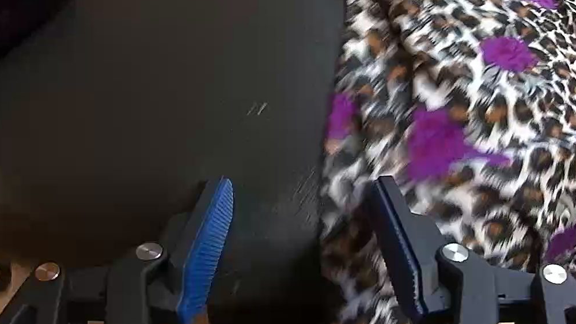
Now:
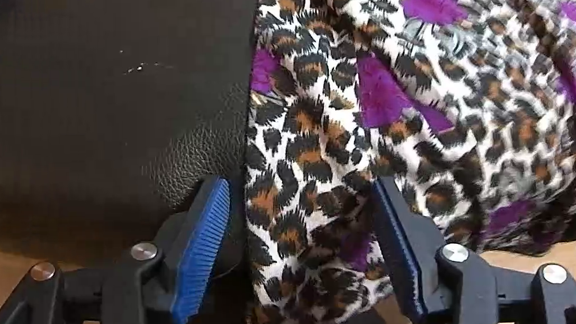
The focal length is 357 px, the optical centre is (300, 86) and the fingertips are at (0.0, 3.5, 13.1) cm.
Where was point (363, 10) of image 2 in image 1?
[445, 55]
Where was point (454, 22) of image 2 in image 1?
[526, 69]
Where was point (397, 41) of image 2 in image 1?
[477, 87]
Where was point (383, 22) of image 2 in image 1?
[463, 68]
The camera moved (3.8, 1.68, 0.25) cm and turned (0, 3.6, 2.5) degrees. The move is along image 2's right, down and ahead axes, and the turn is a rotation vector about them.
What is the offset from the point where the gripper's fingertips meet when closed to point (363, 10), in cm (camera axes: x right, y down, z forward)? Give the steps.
Match in image 1: (445, 55)
Lens distortion: too large to triangulate
Depth by eye ~ 16.0 cm
Right of the camera = (x - centre x) * depth / focal length = (363 - 300) * 16.0 / 357 = 2.8 cm
Down from the camera = (y - centre y) * depth / focal length = (10 - 86) * 16.0 / 357 = -3.4 cm
From the fingertips = (right, down, depth) - fingertips = (2.8, -3.4, 16.0) - (0.0, 3.5, 13.1) = (2.8, -6.9, 2.9) cm
Would closing now pinch that exact spot? no
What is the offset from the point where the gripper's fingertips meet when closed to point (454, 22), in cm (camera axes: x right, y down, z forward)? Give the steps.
Match in image 1: (526, 69)
Lens distortion: too large to triangulate
Depth by eye ~ 16.4 cm
Right of the camera ~ 7.7 cm
Down from the camera ~ -3.2 cm
From the fingertips = (right, down, depth) - fingertips = (7.7, -3.2, 16.4) - (0.0, 3.5, 13.1) = (7.7, -6.7, 3.3) cm
Would closing now pinch that exact spot? no
